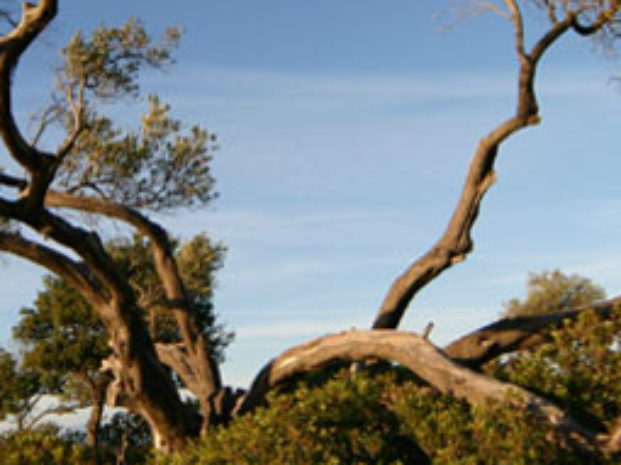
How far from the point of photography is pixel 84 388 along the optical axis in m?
30.7

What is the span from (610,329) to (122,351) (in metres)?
6.69

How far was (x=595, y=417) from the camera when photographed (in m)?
13.9

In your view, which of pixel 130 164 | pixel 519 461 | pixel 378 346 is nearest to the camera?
pixel 519 461

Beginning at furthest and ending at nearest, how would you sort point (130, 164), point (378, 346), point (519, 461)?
point (130, 164)
point (378, 346)
point (519, 461)

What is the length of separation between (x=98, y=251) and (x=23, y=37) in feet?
12.1

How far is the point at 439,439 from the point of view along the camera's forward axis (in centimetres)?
1153

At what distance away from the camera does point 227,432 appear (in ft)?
40.9

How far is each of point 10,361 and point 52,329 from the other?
167 cm

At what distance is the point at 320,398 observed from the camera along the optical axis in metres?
12.1

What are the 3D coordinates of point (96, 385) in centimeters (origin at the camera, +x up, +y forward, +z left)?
(-424, 2896, 597)

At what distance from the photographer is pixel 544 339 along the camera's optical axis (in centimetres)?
1678

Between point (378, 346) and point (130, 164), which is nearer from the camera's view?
point (378, 346)

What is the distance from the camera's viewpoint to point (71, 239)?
13.9m

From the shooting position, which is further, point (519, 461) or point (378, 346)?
point (378, 346)

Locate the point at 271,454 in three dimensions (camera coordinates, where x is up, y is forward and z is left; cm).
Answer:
(-234, 1116, 42)

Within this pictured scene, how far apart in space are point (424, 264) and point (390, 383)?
11.7ft

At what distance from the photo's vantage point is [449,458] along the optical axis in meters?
10.9

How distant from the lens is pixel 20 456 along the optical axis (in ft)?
46.6

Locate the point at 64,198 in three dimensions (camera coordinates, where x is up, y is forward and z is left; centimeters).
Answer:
(60, 1788, 428)

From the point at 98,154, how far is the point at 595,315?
29.8 ft

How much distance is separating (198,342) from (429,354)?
4336mm
